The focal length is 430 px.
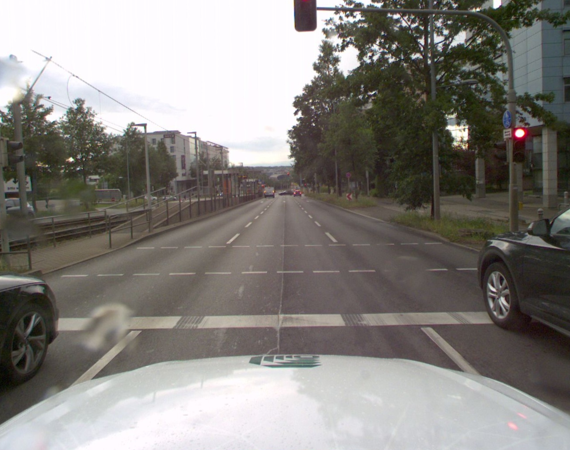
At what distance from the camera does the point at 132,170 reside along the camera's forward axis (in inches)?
3004

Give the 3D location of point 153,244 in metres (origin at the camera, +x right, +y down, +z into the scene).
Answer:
(-4.05, 0.58, 13.14)

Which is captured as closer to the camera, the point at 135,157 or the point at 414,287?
the point at 414,287

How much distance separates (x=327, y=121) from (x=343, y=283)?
39.0 metres

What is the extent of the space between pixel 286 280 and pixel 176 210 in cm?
1585

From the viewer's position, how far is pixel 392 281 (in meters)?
7.32

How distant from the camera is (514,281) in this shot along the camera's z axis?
454 cm

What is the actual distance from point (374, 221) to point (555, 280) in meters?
17.8

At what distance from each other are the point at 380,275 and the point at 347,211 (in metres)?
23.5

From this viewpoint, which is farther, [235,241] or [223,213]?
[223,213]

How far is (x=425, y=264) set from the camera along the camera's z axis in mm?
8898

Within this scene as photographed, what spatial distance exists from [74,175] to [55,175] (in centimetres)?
222

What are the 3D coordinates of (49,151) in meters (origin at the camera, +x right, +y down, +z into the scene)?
(-23.52, -7.27, 42.02)

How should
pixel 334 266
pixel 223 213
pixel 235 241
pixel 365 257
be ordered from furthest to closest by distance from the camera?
pixel 223 213 → pixel 235 241 → pixel 365 257 → pixel 334 266

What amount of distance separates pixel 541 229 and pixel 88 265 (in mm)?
8875

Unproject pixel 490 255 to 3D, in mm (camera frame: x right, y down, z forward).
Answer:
(2540, 365, 5399)

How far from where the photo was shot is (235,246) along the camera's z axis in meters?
12.2

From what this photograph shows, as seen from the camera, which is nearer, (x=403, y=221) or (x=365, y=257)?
(x=365, y=257)

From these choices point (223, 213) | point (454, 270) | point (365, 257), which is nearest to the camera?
point (454, 270)

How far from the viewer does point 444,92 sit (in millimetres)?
15278

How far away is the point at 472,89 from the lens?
15.7m

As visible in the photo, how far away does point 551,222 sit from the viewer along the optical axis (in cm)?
408

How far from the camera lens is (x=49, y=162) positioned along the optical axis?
138 feet
